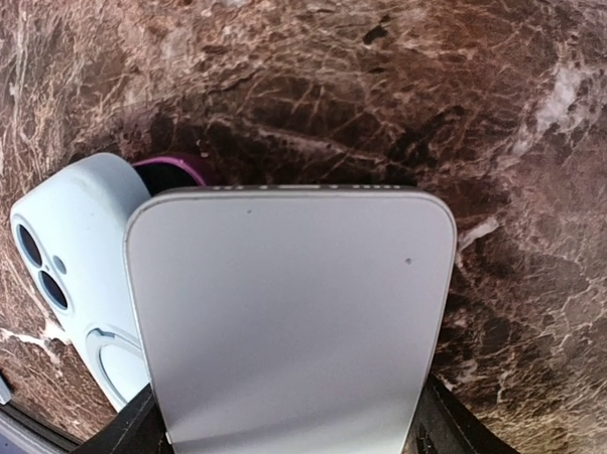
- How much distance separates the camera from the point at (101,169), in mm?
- About 68 millimeters from the camera.
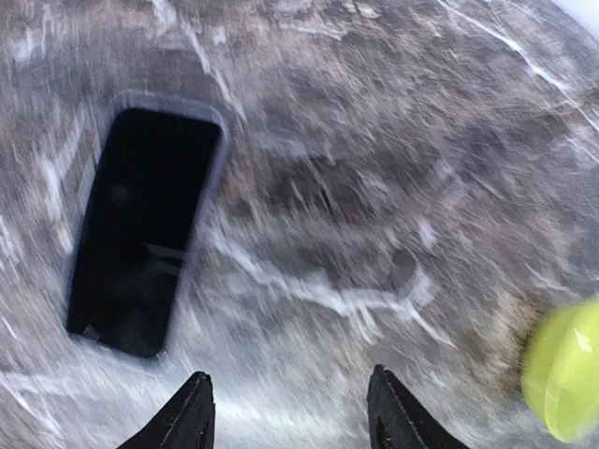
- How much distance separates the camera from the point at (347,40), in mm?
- About 190 millimeters from the camera.
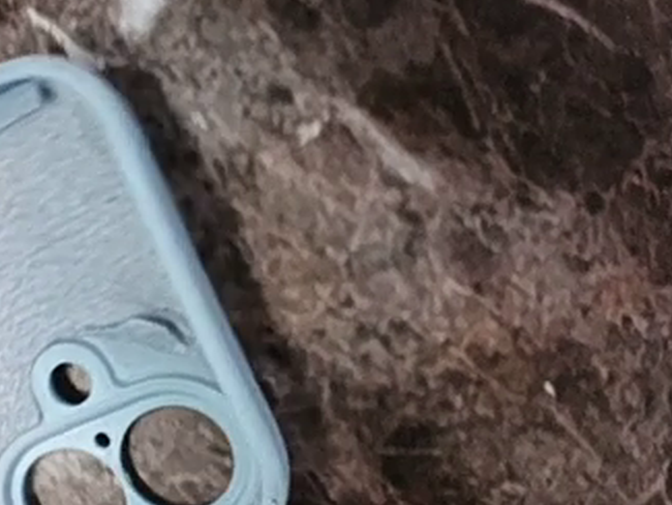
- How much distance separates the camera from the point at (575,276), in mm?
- About 100 millimeters from the camera.
